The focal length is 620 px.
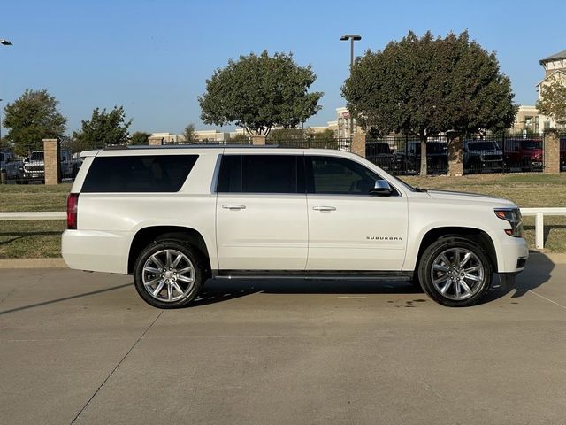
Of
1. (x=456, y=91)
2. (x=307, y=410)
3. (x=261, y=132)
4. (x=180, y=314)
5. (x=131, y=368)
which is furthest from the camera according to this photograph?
(x=261, y=132)

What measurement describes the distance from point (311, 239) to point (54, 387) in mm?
3316

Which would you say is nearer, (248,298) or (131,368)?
(131,368)

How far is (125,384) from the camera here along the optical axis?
4.92 meters

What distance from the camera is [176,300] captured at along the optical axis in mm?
7387

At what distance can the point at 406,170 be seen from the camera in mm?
34906

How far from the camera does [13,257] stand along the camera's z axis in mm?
10570

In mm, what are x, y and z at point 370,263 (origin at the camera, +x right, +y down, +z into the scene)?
(1018, 594, 7246)

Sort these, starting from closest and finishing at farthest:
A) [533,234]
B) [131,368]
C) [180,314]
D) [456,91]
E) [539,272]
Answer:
[131,368]
[180,314]
[539,272]
[533,234]
[456,91]

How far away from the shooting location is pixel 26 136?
48375mm

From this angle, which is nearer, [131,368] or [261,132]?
[131,368]

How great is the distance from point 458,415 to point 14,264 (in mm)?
8178

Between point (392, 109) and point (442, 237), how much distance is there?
23.6 m

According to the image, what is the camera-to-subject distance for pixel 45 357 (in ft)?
18.5

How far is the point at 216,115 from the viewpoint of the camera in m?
46.2

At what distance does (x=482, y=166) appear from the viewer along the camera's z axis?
3556 centimetres

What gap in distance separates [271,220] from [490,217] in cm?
258

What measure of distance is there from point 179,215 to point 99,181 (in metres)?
1.09

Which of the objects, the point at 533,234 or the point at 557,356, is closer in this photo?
the point at 557,356

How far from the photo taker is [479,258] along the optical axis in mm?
7305

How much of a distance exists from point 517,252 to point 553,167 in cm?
2838

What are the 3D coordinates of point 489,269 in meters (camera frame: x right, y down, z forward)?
(2.44, 0.67, 7.31)

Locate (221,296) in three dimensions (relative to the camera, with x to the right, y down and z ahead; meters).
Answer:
(-0.81, 1.11, 8.22)
